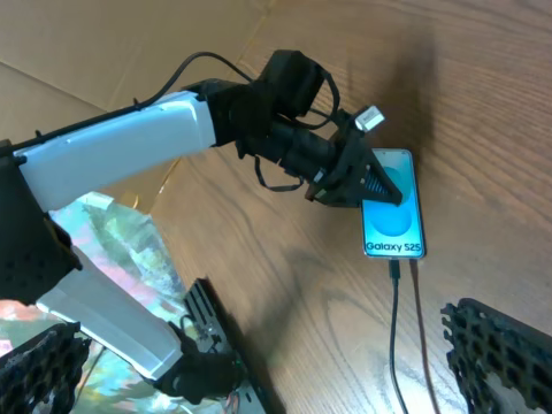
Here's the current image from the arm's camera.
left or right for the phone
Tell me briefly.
Right, that's it.
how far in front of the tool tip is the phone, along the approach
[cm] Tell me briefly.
33.3 cm or so.
